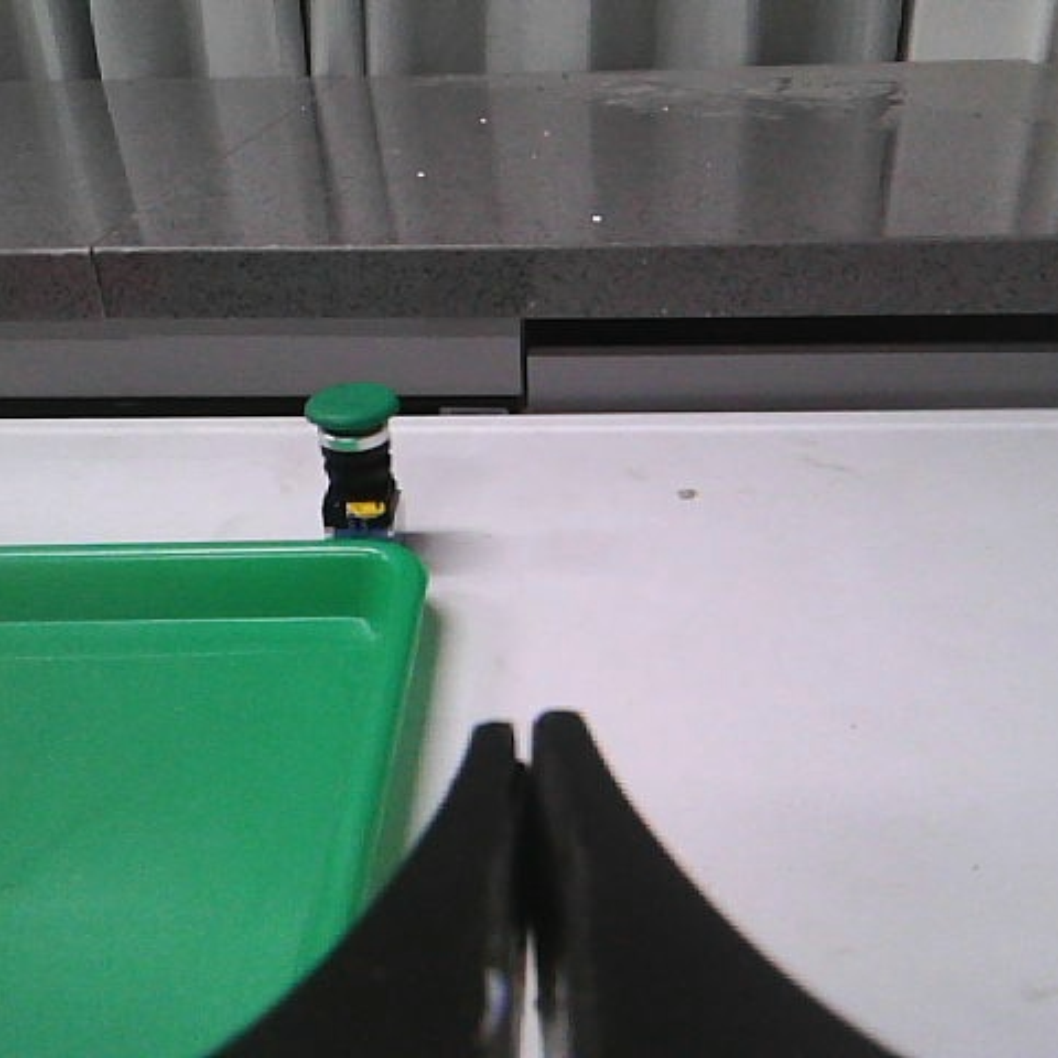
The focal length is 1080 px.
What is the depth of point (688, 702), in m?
0.392
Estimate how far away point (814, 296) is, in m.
0.559
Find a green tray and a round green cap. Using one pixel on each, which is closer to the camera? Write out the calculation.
Green tray: at (109, 761), depth ≈ 37.3 cm
Round green cap: at (358, 406), depth ≈ 44.0 cm
Comparison: 37.3 < 44.0
Answer: green tray
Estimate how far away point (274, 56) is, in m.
1.106
